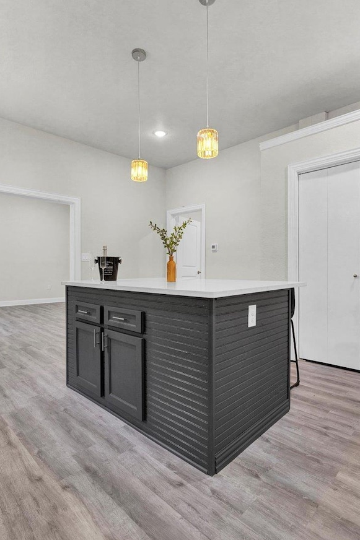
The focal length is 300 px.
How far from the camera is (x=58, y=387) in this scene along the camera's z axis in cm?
263

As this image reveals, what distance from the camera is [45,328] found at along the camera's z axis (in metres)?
4.95

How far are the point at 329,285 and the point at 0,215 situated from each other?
7806 mm

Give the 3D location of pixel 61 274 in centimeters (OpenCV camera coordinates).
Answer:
(-342, 12, 884)

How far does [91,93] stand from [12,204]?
18.0 ft

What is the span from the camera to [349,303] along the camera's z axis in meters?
3.12

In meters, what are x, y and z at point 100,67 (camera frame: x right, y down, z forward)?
(-0.80, -2.04, 3.12)

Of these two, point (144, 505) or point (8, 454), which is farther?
point (8, 454)

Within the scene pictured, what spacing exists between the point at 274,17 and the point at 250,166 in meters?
2.37

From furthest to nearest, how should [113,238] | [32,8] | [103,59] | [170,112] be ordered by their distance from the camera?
[113,238]
[170,112]
[103,59]
[32,8]

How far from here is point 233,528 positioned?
46.2 inches

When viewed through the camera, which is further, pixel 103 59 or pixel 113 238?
pixel 113 238

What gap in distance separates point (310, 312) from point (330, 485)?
7.25ft

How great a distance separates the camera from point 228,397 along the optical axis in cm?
159

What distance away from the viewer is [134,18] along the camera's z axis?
99.1 inches

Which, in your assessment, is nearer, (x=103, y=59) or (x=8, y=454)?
(x=8, y=454)

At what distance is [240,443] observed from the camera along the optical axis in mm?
1680

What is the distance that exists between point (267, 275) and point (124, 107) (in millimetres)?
2790

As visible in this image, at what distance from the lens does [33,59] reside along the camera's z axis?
3.05m

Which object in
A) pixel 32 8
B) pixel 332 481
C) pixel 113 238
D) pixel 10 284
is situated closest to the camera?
pixel 332 481

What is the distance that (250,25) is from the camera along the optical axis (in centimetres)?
255

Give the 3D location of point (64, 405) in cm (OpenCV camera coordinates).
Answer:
(-87, 103, 229)

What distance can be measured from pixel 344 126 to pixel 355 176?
0.52m
